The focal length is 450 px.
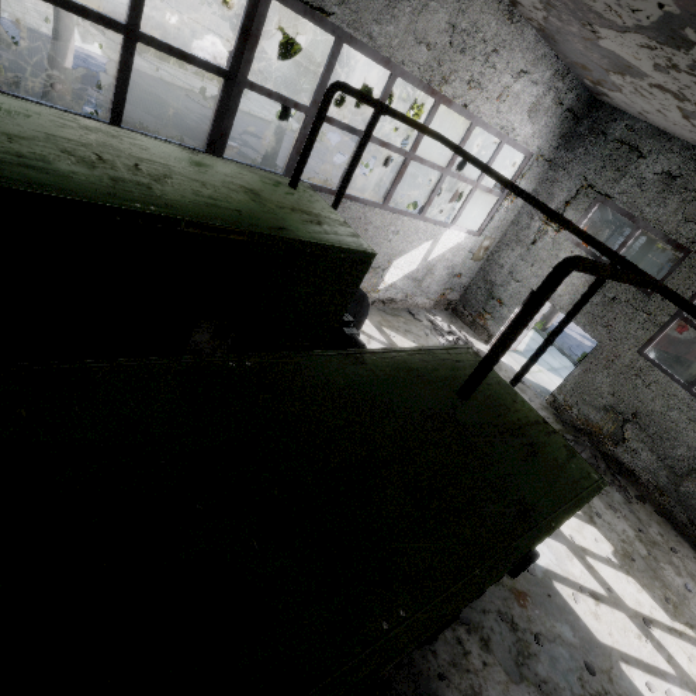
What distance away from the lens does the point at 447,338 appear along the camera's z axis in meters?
12.6

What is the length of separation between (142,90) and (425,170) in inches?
940

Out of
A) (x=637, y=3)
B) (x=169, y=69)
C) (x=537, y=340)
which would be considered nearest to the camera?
(x=637, y=3)

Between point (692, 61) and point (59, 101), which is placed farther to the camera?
point (59, 101)

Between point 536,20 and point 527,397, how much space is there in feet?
28.0

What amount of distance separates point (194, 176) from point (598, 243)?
16.9 feet

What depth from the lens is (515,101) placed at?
32.3ft

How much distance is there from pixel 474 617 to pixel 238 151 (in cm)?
1760

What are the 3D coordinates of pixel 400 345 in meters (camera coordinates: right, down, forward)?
(1.33, -0.07, 11.12)

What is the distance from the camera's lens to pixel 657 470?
10.4 m

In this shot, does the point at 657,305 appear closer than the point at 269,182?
No

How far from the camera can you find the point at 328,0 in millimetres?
6576

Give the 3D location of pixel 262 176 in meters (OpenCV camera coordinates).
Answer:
(-1.19, -2.44, 6.54)

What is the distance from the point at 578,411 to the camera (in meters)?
11.7

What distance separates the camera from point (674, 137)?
9.99 meters

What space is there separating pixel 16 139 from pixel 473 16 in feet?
24.7

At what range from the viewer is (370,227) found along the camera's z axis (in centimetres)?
1012

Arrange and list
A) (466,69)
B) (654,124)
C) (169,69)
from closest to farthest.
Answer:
(466,69), (654,124), (169,69)

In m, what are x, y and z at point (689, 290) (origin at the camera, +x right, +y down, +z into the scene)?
(7.87, -1.33, 9.83)

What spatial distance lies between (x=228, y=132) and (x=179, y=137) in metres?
10.5

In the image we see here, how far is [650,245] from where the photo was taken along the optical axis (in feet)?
78.8

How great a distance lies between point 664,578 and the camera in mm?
8408

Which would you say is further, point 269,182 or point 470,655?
point 269,182
